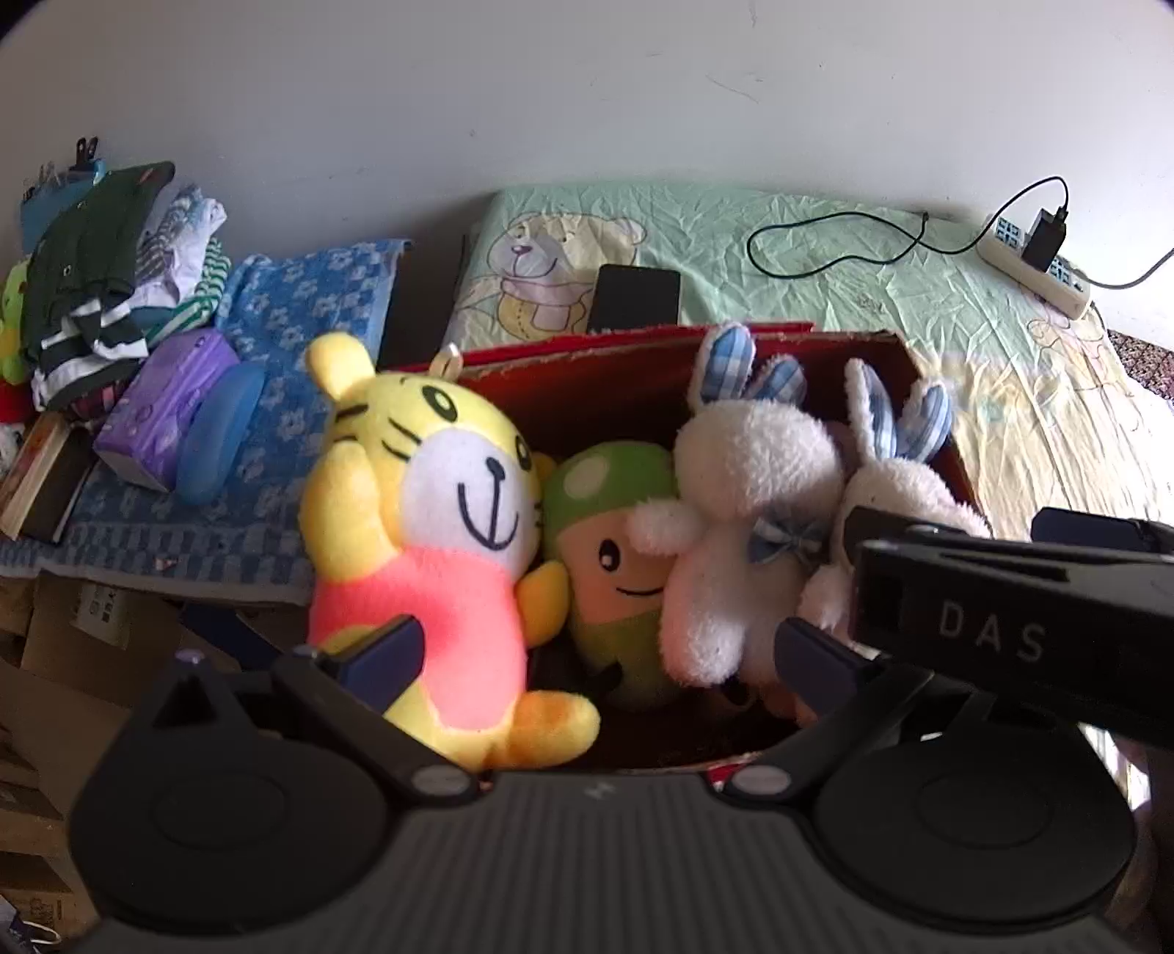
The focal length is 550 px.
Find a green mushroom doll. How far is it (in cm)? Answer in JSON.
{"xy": [616, 543], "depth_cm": 22.8}
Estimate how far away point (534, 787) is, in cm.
5.8
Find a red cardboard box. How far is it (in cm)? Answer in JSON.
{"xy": [630, 366], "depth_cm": 25.7}
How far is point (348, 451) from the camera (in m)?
0.159
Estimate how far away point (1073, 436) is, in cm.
37.3
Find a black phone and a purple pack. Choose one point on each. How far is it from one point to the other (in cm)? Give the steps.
Black phone: at (634, 296), depth ≈ 43.2 cm
Purple pack: at (166, 408), depth ≈ 35.6 cm
Difference across the image ≈ 41.4 cm
Depth difference = 43.2 - 35.6 = 7.6 cm
Distance = √(difference across the image² + depth difference²) = √(41.4² + 7.6²) = 42.1 cm
